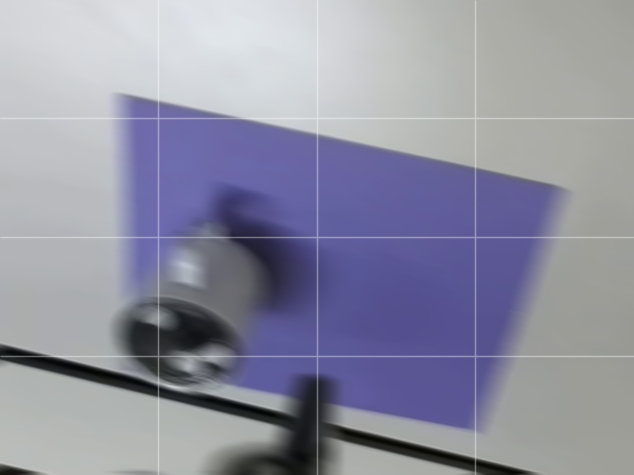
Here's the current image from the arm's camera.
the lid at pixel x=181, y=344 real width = 0.084 m
